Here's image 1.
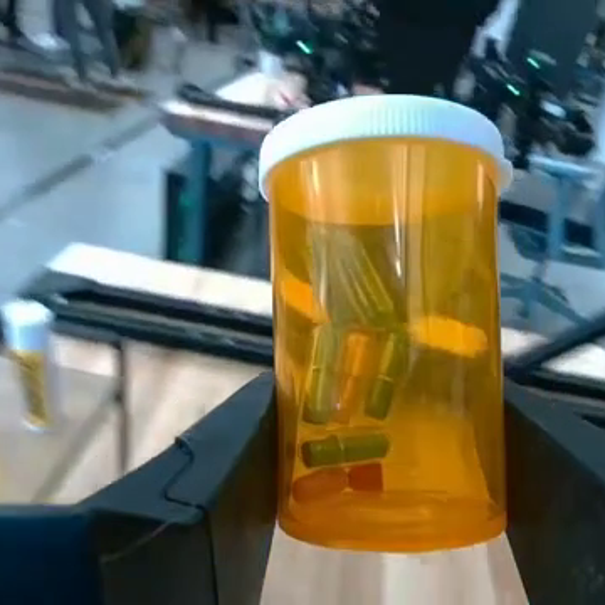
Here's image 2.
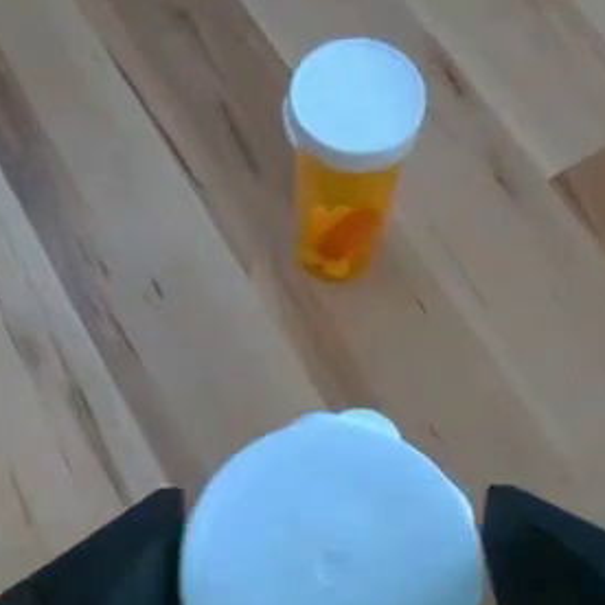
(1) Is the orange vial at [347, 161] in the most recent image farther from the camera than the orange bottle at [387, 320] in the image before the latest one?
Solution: yes
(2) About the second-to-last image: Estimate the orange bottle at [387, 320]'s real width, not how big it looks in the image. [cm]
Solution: 3.9
